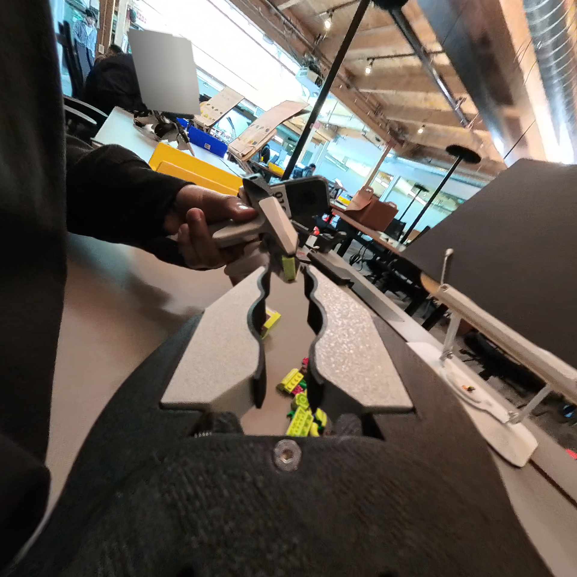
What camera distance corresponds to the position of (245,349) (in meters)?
0.079

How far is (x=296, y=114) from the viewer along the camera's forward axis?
4.087ft

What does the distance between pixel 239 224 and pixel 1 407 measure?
175 mm

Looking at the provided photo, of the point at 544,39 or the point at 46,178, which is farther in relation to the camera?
the point at 544,39

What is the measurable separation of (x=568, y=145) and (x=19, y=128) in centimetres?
500.7

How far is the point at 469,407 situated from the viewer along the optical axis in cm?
39.6

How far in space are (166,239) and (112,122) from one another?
41.82 inches

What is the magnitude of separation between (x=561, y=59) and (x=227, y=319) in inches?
147.31

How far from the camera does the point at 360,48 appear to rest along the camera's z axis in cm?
436.6

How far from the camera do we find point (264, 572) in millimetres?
37

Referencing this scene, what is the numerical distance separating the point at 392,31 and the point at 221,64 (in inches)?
126.59

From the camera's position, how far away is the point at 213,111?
2.147 m

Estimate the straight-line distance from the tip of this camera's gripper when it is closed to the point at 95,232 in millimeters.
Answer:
245

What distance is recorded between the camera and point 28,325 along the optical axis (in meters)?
0.158

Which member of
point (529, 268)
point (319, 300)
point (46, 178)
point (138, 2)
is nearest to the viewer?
point (319, 300)

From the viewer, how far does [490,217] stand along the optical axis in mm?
442

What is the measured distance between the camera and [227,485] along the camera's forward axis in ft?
0.150

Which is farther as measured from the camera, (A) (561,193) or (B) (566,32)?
(B) (566,32)

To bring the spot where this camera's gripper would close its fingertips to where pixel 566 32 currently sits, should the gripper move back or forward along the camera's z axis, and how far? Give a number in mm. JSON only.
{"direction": "forward", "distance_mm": 1792}

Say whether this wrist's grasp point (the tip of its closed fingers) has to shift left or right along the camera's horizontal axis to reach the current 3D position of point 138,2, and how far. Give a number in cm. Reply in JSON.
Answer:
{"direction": "left", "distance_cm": 273.4}

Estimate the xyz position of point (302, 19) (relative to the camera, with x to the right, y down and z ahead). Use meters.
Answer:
(0.276, -5.321, 4.786)

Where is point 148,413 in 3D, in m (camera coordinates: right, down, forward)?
(-0.035, 0.031, 0.061)

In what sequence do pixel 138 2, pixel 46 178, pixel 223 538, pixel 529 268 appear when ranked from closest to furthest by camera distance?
1. pixel 223 538
2. pixel 46 178
3. pixel 529 268
4. pixel 138 2

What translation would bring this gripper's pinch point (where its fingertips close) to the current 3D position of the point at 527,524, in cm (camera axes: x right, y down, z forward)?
(25.0, 26.1, 10.1)

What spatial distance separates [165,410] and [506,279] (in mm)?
484

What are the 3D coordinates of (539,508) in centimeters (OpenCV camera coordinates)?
(29.1, 25.4, 28.0)

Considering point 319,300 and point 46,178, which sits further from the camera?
point 46,178
